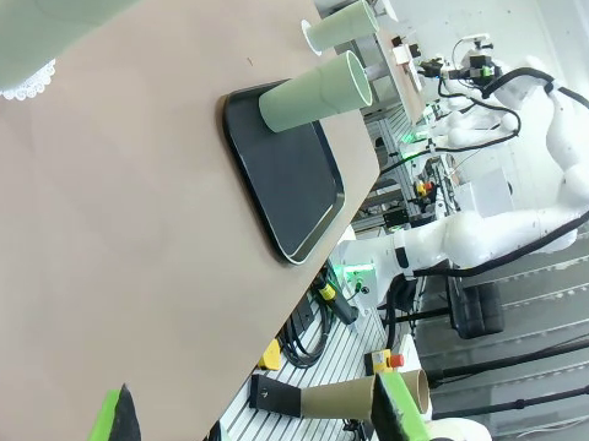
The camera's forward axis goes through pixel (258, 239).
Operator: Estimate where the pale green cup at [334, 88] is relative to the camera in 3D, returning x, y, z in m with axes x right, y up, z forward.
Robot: (0.103, 0.203, 0.582)
